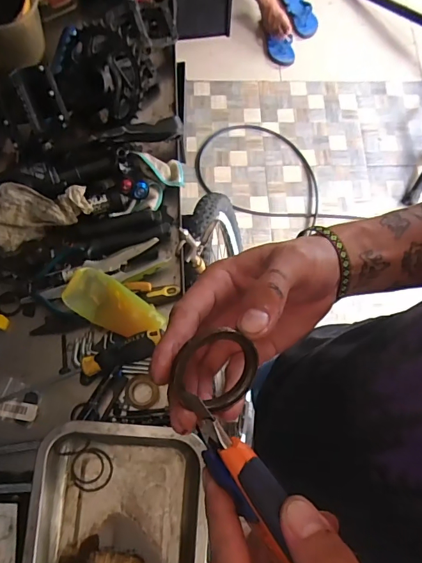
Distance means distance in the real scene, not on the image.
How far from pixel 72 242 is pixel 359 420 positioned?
41.9cm

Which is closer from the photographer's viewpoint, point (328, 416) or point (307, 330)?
point (307, 330)

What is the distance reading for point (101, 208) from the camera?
21.83 inches

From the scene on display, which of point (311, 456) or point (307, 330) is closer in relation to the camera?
point (307, 330)

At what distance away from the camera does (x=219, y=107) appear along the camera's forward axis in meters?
1.792

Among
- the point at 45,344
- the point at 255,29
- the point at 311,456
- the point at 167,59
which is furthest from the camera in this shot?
the point at 255,29

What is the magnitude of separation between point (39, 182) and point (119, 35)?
0.208 m

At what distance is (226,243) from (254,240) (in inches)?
14.71

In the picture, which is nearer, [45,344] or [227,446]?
[227,446]

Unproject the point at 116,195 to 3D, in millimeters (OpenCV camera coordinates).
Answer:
(-128, -113, 562)

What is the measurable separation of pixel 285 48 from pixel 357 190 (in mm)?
706

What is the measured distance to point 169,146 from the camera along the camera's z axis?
0.646m

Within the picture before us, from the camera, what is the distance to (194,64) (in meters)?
1.774

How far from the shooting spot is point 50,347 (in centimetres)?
51.3

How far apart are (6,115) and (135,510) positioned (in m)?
0.551

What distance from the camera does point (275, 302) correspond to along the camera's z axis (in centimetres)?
23.3

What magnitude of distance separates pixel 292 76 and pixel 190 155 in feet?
1.936

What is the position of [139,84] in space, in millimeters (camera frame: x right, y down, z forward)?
(-95, -256, 568)

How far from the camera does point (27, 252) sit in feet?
1.790

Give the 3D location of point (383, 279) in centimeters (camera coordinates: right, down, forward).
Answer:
(13.5, 0.0, 33.9)

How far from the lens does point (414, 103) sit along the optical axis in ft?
6.287

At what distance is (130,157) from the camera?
0.570 m

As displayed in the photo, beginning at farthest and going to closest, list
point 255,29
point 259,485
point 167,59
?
point 255,29 → point 167,59 → point 259,485
